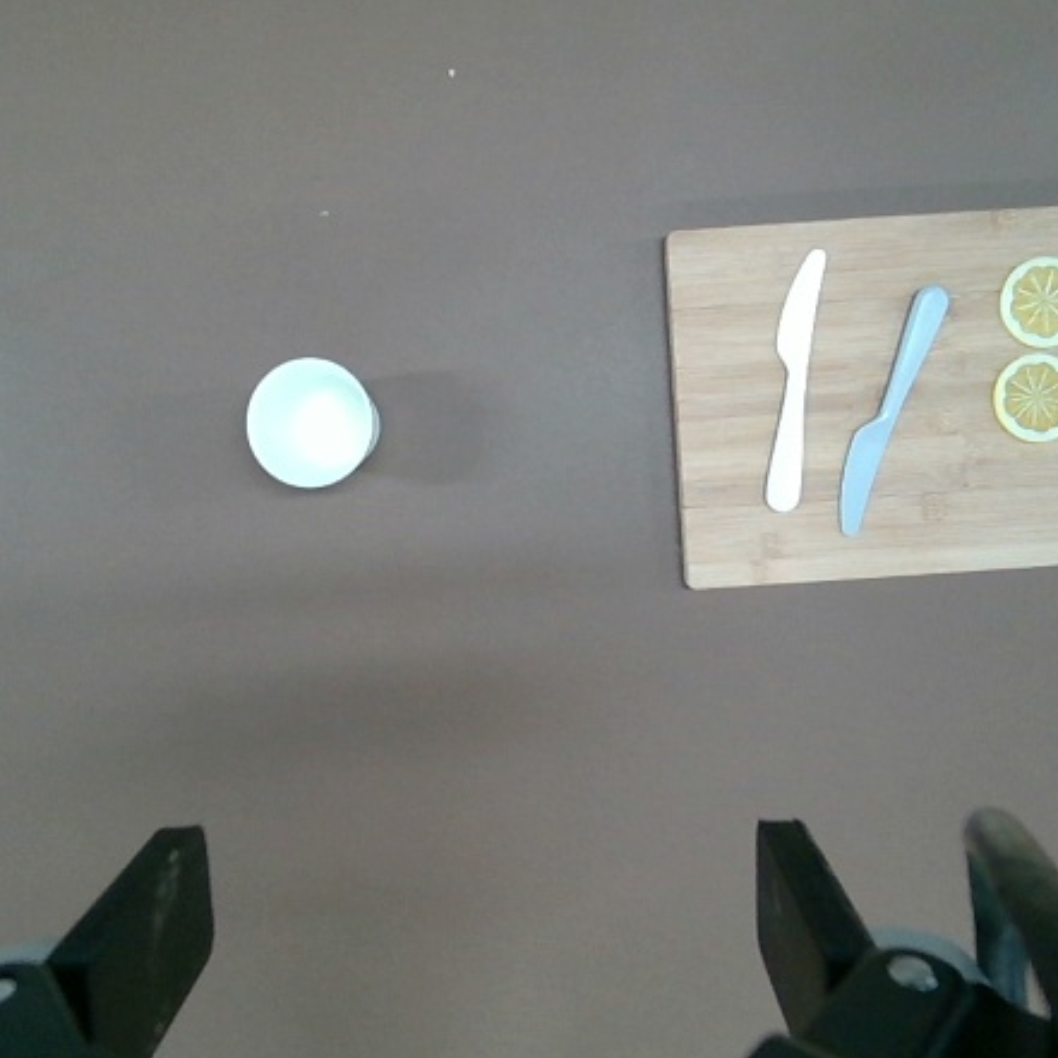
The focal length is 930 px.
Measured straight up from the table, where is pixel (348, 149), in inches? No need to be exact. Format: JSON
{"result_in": 0}

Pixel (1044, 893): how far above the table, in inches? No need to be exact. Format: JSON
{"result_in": 21}

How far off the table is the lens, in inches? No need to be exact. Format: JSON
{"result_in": 25}

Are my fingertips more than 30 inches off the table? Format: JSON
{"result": false}

